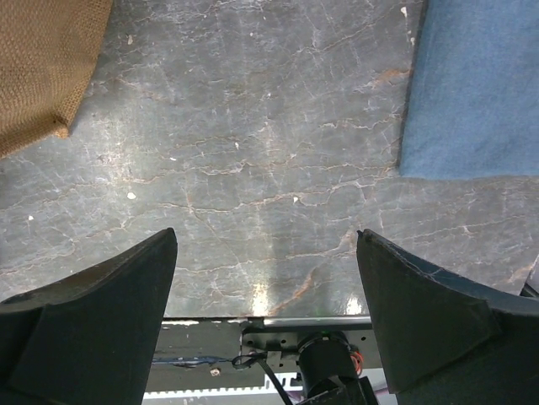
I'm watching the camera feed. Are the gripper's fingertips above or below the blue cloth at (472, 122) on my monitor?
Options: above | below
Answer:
below
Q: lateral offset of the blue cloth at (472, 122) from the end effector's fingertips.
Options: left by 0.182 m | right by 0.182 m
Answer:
right by 0.182 m
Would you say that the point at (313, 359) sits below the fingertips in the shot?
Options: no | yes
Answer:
yes
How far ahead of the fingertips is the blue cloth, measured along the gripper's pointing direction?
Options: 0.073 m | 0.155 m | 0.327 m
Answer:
0.155 m
